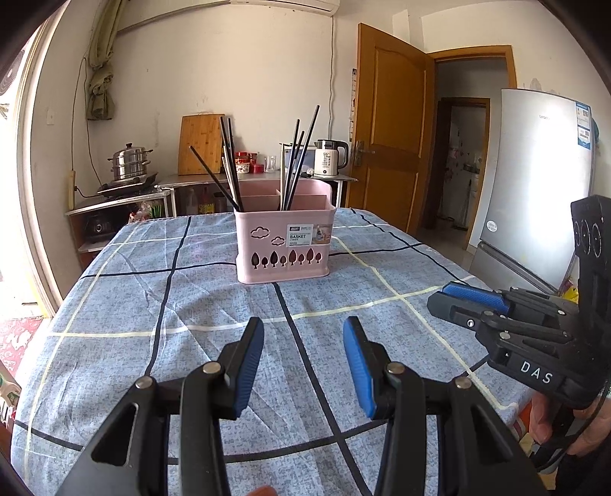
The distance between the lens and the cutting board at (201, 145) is 1.4 metres.
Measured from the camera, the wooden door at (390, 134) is 1.4 metres away.
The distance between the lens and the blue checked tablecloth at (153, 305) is 0.3 metres.
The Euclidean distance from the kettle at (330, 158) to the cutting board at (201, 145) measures 0.9 metres.
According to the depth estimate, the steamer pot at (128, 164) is 1.0 metres from the camera.
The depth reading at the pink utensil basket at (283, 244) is 0.3 metres.
